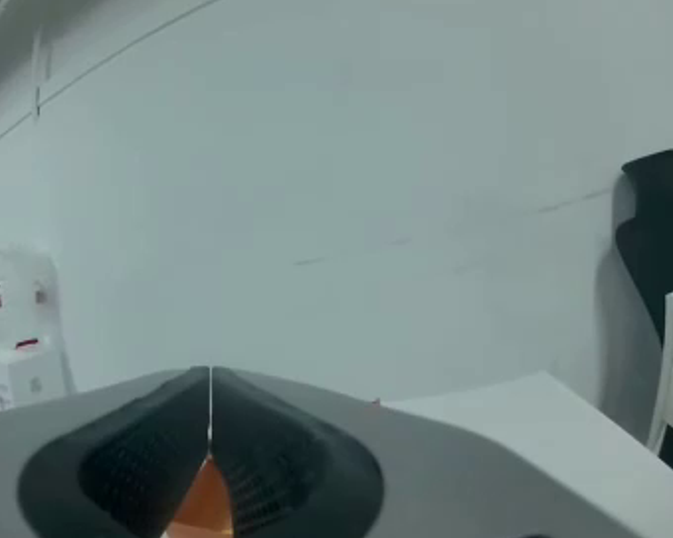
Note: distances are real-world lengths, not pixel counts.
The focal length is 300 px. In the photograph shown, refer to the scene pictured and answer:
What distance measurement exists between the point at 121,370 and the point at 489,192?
4.355 feet

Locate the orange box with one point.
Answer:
[198, 501]

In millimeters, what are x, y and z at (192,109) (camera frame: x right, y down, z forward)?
(-461, -547, 842)

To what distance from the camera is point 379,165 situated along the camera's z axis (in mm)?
845

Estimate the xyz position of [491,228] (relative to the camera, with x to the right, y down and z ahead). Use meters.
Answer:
(0.430, -0.098, 0.846)

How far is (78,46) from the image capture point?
82.4 cm

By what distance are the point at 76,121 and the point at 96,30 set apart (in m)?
0.521

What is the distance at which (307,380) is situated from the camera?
2.881ft

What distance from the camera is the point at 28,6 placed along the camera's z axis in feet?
2.580

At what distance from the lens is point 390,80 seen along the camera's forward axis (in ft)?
2.722

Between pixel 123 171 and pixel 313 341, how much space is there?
2.932 ft

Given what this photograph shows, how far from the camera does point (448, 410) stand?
574 millimetres

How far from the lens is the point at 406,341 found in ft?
2.845

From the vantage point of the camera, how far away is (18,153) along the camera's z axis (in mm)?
861

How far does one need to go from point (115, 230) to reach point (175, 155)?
367mm
